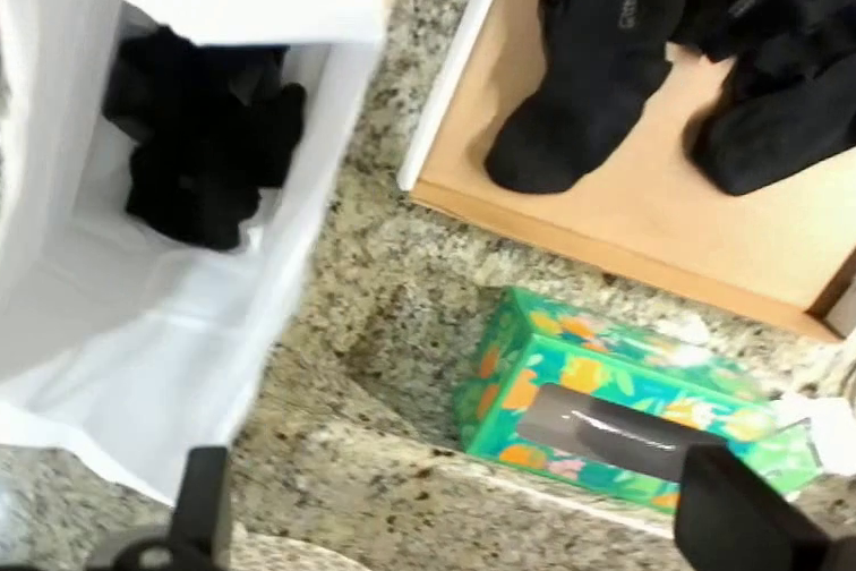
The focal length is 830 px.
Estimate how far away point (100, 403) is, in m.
0.43
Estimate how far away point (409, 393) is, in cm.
76.4
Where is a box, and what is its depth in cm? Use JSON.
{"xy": [568, 366], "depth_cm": 64.3}
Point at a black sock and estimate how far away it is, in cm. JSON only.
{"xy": [785, 128], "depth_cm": 62.3}
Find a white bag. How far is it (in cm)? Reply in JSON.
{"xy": [111, 326], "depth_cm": 50.4}
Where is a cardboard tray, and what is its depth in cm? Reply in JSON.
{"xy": [760, 253], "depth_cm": 69.2}
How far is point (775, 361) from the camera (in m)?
0.75
